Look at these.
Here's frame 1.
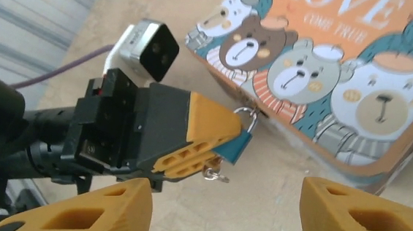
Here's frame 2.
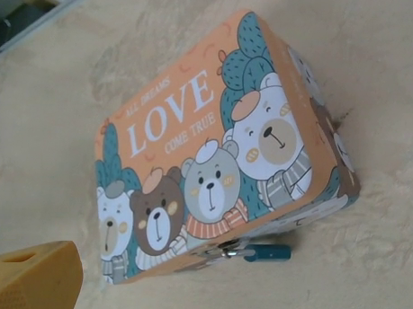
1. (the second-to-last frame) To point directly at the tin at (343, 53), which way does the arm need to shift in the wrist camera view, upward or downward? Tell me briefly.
The gripper should go up.
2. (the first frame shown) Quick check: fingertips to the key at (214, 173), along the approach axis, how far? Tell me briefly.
I'd say 7.4 cm.
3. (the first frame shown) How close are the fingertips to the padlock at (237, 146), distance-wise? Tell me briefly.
Close to 9.2 cm.
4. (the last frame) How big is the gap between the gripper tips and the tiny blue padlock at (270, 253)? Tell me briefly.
Around 13.7 cm, I'd say.
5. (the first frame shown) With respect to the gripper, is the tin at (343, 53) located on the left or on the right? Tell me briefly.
My answer: right.
